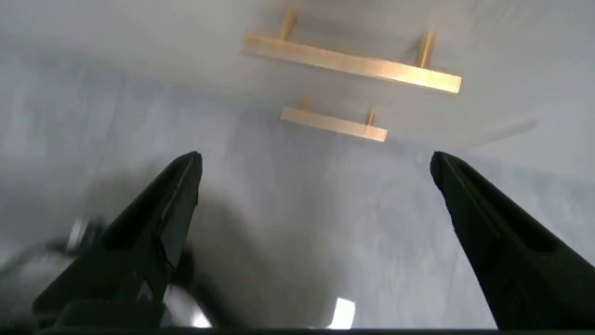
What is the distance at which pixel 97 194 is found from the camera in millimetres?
647

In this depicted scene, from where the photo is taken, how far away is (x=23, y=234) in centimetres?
66.3

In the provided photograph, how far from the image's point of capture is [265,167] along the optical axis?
2.003 feet

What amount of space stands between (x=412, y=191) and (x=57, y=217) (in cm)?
75.1

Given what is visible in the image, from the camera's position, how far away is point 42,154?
664 millimetres

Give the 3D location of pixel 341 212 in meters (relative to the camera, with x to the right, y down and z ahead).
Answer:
(0.091, 0.091, 0.607)

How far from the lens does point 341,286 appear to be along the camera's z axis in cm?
61.4

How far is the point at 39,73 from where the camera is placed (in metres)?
0.67

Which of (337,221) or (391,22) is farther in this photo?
(337,221)

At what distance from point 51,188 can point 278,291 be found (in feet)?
1.78

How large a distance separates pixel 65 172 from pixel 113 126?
0.15 meters

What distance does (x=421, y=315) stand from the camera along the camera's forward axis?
596mm

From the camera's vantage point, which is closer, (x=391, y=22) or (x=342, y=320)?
(x=391, y=22)

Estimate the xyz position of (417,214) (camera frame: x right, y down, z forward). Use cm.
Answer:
(23.7, 9.2, 59.0)

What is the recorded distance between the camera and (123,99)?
64.6cm

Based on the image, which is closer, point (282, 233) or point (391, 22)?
point (391, 22)

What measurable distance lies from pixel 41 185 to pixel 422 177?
0.81m

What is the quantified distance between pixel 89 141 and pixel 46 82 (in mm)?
176

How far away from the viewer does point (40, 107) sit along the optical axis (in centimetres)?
67.1

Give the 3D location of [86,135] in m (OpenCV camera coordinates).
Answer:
(-0.455, -0.069, 0.655)

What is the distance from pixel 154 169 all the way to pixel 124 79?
207 millimetres
